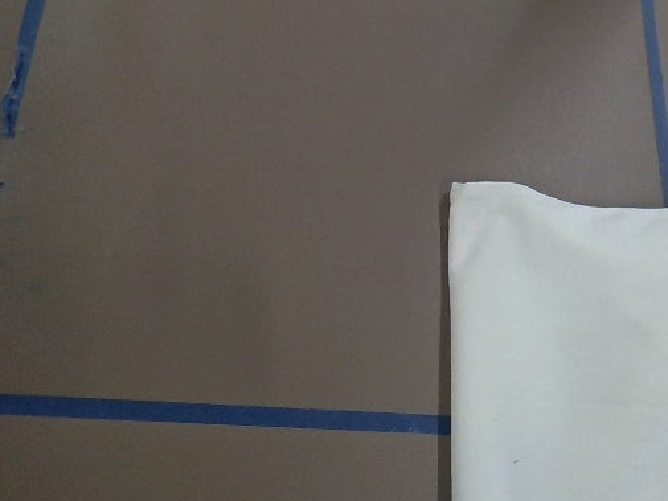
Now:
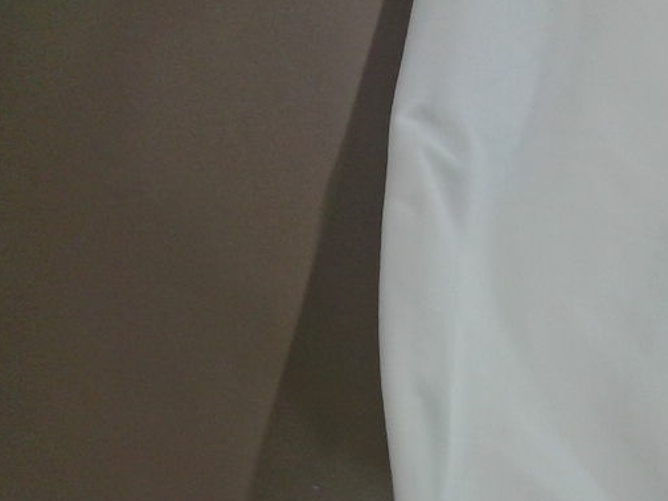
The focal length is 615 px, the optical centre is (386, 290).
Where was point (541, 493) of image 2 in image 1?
out of view
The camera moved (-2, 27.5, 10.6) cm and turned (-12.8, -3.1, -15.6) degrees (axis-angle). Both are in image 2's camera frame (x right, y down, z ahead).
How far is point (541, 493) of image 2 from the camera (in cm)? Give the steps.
In image 1: out of view, so can't triangulate
Depth ~ 21.9 cm
